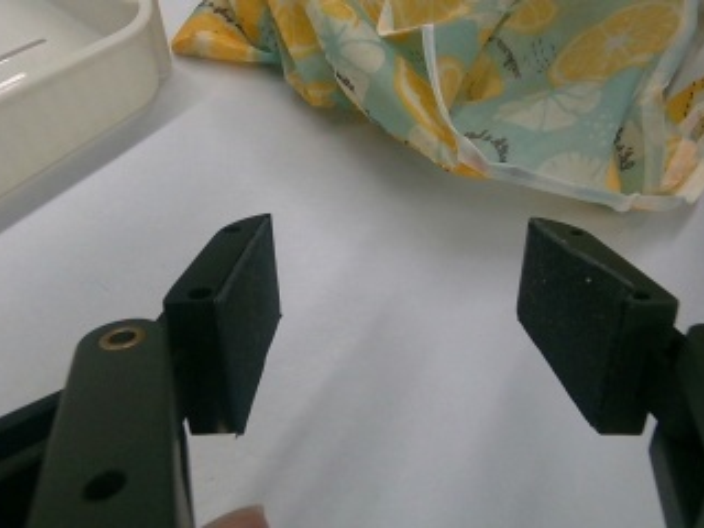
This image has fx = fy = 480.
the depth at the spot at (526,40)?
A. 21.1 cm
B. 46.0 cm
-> A. 21.1 cm
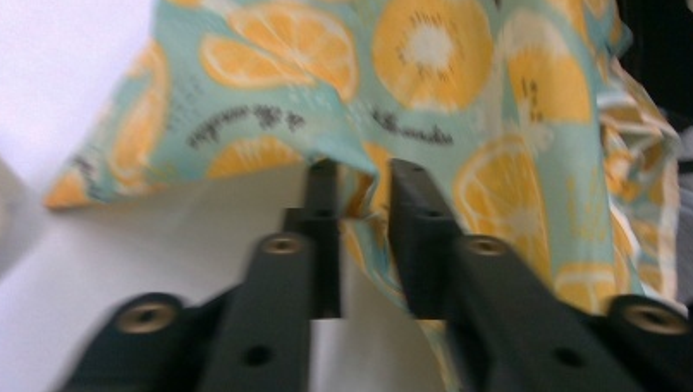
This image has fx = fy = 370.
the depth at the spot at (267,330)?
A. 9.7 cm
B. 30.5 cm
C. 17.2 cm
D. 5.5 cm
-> D. 5.5 cm
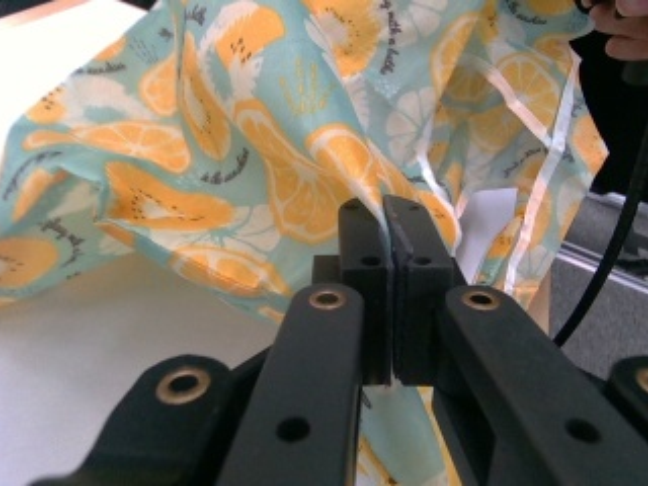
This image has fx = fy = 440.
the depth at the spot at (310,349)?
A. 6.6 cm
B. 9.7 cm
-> A. 6.6 cm
